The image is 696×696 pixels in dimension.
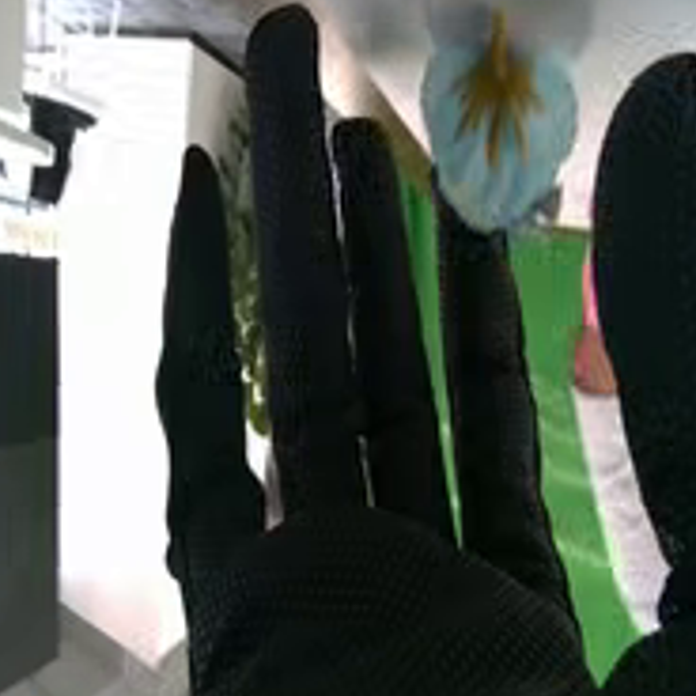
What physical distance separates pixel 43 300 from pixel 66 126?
2017 mm

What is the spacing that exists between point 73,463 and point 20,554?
90.31 inches

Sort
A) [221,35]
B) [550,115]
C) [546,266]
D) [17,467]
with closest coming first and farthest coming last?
[550,115]
[17,467]
[546,266]
[221,35]

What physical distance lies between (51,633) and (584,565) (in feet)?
3.827

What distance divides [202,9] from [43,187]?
3.532 feet

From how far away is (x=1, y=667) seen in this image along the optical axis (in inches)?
25.97

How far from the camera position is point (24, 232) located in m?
2.560

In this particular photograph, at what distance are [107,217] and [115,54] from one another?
1.658 ft

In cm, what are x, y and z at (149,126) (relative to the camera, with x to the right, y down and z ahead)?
(-107.5, -67.8, 236.0)

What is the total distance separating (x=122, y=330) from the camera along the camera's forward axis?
8.146 feet

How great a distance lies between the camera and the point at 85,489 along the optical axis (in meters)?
2.623

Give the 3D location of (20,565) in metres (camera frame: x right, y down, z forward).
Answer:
(-0.483, 0.181, 0.666)

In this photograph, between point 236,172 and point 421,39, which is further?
point 236,172

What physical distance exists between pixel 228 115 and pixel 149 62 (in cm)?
42.8

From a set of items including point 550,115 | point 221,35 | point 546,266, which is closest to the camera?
point 550,115

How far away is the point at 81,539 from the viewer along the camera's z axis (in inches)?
104.41

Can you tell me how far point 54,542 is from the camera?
28.01 inches

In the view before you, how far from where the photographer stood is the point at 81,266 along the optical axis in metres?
2.537

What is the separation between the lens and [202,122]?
2343 mm

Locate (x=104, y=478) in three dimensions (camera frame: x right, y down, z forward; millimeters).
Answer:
(-1415, 425, 2581)

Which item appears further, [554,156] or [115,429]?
[115,429]

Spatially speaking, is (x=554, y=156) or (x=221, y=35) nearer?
(x=554, y=156)

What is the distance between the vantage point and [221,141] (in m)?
2.486
